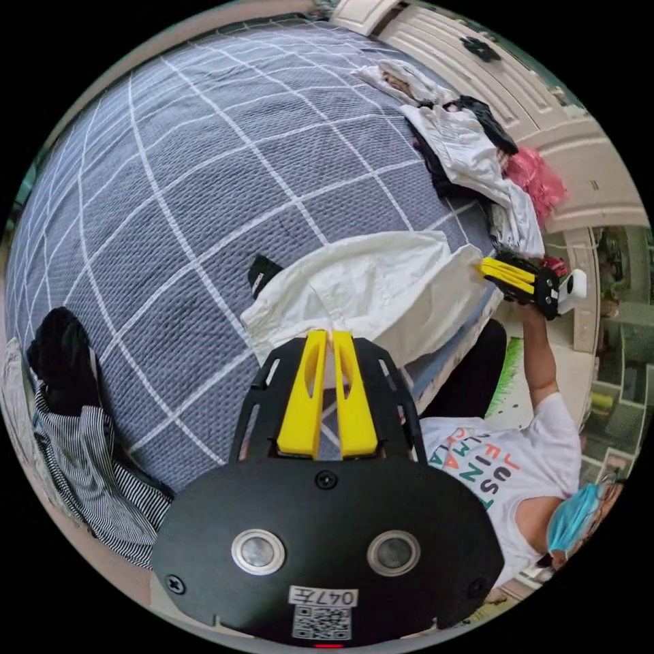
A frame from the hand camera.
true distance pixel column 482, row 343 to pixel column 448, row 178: 17.2 inches
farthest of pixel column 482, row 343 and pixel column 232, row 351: pixel column 482, row 343
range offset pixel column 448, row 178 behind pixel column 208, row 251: 2.6 inches
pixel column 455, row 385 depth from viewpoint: 17.9 inches
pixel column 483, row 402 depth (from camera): 17.2 inches
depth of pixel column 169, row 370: 8.4 inches
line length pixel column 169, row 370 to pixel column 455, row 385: 25.2 inches
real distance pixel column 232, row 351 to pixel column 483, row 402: 25.7 inches
